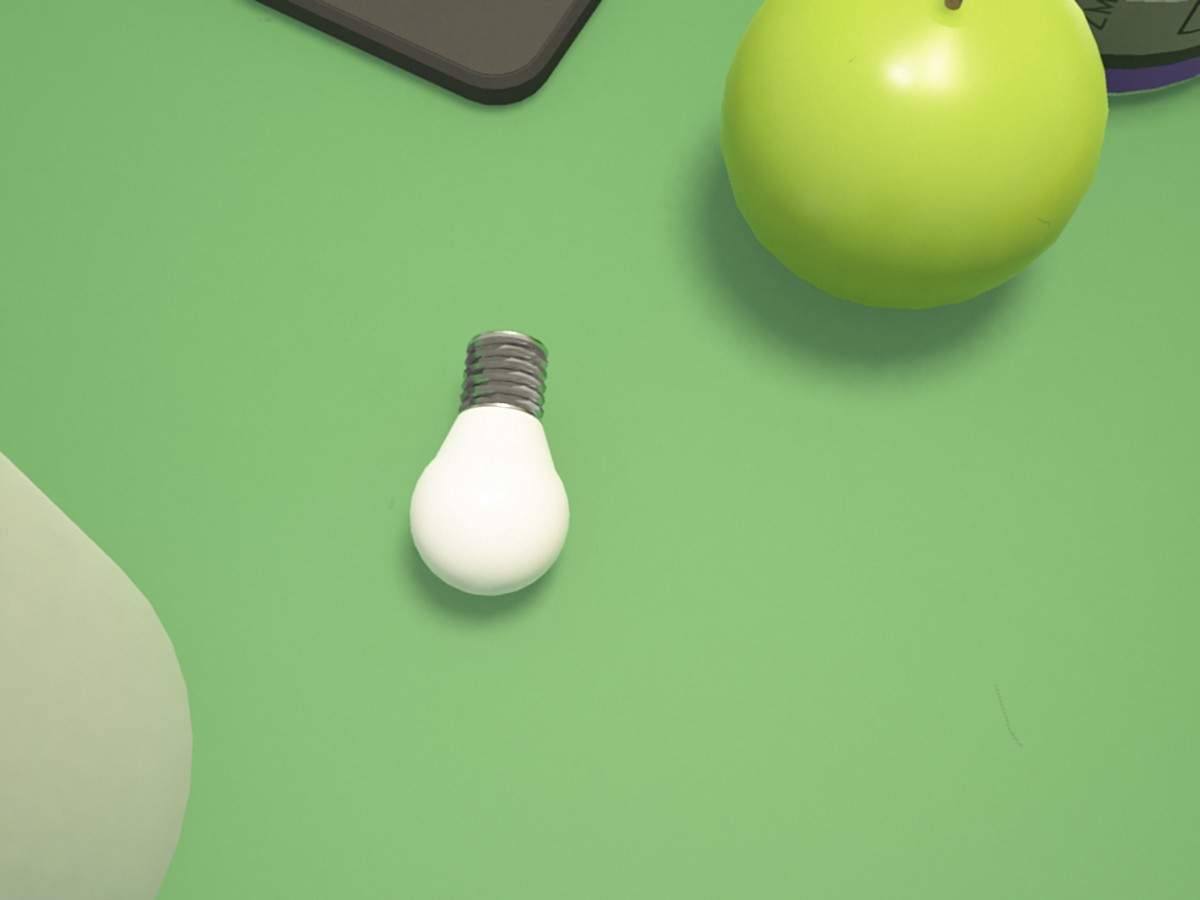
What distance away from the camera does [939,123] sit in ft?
0.634

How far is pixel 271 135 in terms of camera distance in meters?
0.253

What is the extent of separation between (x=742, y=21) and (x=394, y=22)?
68mm

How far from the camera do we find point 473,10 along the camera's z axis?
10.04 inches

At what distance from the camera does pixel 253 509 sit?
22.4 cm

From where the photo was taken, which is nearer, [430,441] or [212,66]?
[430,441]

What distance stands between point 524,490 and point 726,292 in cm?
6.3

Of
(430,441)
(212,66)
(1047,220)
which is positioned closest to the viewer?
(1047,220)

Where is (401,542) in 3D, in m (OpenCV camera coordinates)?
(-0.033, 0.015, 0.223)

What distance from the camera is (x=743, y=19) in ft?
0.872

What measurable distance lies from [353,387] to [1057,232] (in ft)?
0.393

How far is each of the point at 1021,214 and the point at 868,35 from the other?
0.035 metres

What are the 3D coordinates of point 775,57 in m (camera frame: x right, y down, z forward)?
(0.027, -0.060, 0.204)

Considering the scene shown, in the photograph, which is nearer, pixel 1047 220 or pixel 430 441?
pixel 1047 220

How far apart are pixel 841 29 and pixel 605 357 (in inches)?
2.72

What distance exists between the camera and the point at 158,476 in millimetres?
226

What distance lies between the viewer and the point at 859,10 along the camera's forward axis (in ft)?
0.648

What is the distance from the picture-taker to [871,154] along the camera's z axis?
0.196 meters

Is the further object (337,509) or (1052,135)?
(337,509)

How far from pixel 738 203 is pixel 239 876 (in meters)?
0.133

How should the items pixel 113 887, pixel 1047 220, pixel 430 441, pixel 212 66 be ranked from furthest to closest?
pixel 212 66 > pixel 430 441 > pixel 1047 220 > pixel 113 887

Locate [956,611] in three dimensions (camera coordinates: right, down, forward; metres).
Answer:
(0.058, 0.026, 0.220)

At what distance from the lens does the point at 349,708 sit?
0.695ft
